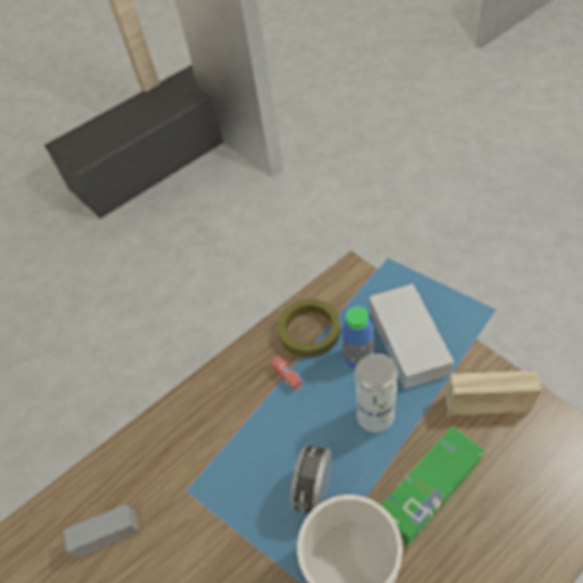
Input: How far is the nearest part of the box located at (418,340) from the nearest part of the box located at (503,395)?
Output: 31 millimetres.
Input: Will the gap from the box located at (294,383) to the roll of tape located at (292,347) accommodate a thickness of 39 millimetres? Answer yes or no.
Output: No.
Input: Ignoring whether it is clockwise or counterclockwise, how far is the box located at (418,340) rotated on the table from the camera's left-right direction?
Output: 75 deg.
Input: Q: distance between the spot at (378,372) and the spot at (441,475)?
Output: 157 millimetres.
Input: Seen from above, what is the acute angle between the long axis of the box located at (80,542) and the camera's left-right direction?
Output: 21 deg.
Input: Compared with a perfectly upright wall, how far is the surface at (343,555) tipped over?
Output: 90 deg.
